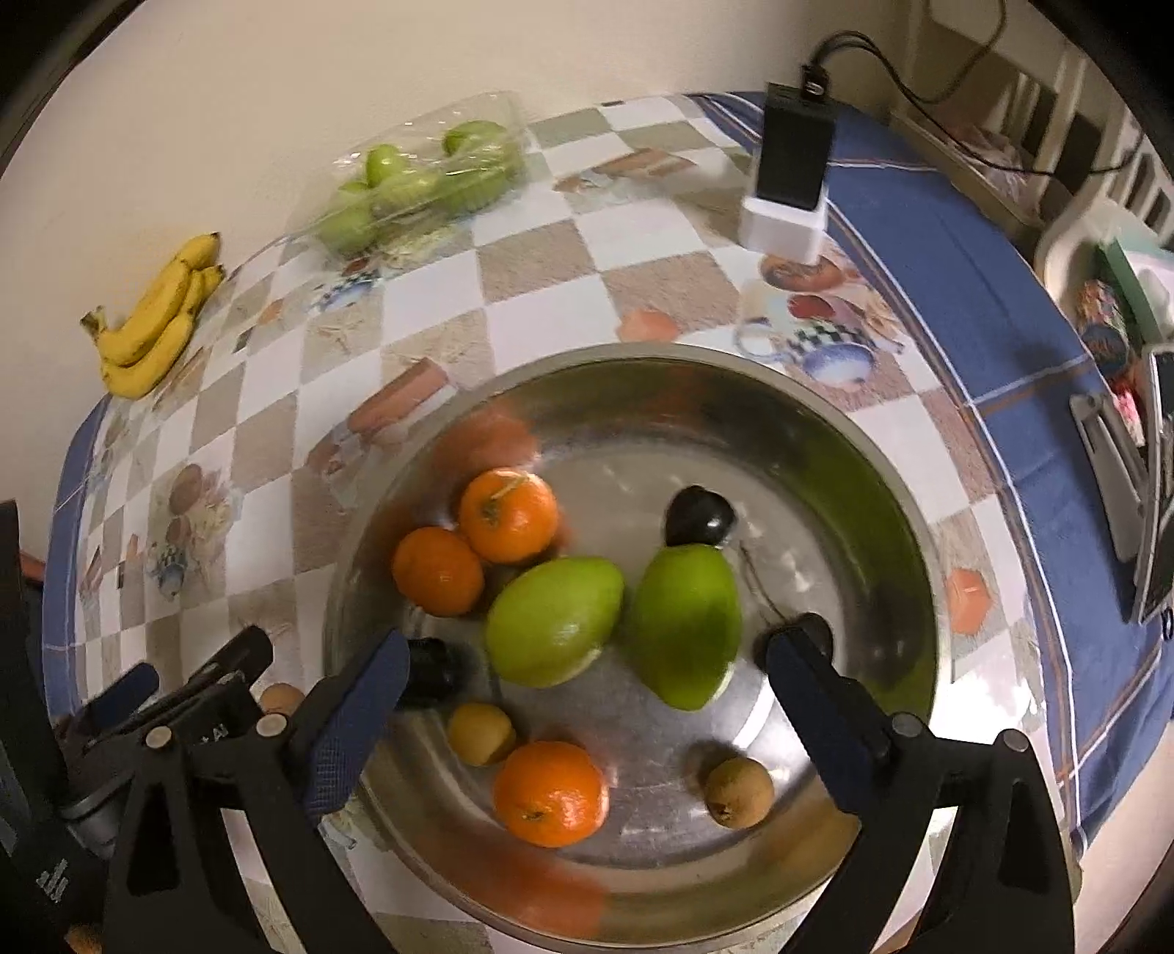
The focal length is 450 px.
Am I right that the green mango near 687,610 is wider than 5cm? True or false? false
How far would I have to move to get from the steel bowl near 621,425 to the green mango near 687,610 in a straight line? 8.6cm
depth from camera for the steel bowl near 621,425 18.8cm
